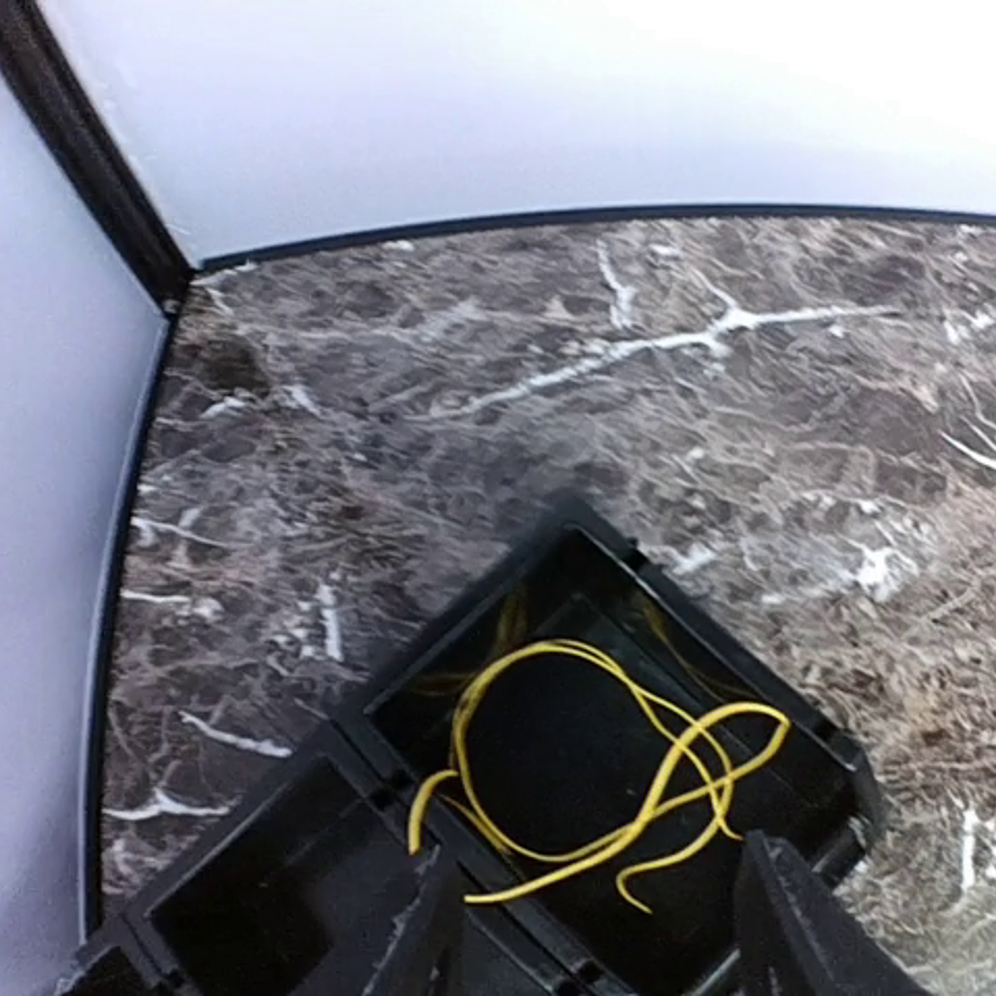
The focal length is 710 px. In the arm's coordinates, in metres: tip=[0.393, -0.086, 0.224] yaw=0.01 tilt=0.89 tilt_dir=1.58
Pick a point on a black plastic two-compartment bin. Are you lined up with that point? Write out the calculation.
Black plastic two-compartment bin: at (254, 907)
Going straight down, the gripper lands at: (601, 850)
Gap right in the picture ≈ -0.158 m
Gap up in the picture ≈ -0.037 m
Picture right, in the arm's axes = (cos(yaw), sin(yaw)) = (cos(0.01), sin(0.01)) = (1.000, 0.010)
Picture up, in the arm's axes = (-sin(yaw), cos(yaw)) = (-0.010, 1.000)
Move = gap right · picture right + gap up · picture up = -0.158 · (1.000, 0.010) + (-0.037) · (-0.010, 1.000) = (-0.158, -0.039) m
Goal = tip + move = (0.393, -0.086) + (-0.158, -0.039) = (0.235, -0.125) m
Distance to move = √((-0.158)² + (-0.039)²) = 0.163 m
Lined up (within 0.02 m)? 0.163 ≥ 0.02, so no
